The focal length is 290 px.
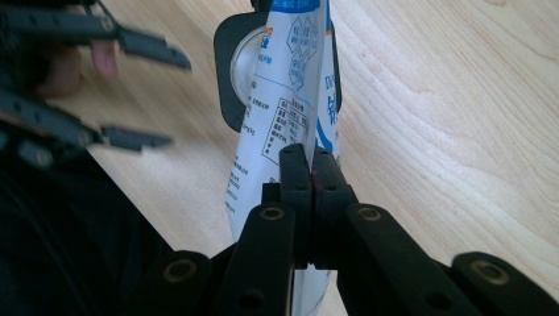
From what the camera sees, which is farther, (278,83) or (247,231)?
(278,83)

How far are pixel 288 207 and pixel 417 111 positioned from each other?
219mm

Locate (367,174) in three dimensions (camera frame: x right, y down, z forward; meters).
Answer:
(0.078, 0.015, 0.253)

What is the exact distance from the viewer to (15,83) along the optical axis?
158mm

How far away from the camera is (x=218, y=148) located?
25.6cm

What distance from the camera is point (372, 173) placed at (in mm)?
253

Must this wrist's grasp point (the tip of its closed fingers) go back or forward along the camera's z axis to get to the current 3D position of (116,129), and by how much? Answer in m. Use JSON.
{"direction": "forward", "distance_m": 0.050}

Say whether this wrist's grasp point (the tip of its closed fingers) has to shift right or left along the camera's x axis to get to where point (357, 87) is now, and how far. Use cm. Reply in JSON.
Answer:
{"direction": "right", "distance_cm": 6.0}

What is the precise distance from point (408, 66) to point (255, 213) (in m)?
0.233

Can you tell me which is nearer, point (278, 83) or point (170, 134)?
point (278, 83)

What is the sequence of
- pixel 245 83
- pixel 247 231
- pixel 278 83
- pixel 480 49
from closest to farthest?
pixel 247 231 → pixel 278 83 → pixel 245 83 → pixel 480 49

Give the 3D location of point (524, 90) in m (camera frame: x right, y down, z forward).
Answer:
(0.213, -0.059, 0.247)

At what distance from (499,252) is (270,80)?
0.268 metres

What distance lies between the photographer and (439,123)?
250 mm

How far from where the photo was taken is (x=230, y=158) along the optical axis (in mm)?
256

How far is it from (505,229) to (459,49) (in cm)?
16.4

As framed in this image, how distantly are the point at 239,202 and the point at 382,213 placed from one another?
0.242 ft

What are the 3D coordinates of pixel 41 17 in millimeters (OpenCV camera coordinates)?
(-121, -72, 145)

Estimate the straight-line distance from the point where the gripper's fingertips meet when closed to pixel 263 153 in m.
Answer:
0.019

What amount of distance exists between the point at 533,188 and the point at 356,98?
174 mm

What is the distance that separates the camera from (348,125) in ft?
0.827

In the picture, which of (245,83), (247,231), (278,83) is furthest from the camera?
(245,83)

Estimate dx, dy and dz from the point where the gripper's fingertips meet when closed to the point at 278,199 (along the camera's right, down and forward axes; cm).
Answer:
(-0.9, 0.6, -2.8)

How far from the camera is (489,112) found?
0.815 ft

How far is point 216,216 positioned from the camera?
25.7 centimetres

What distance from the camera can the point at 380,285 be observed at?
5.4 cm

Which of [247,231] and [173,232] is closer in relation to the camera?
[247,231]
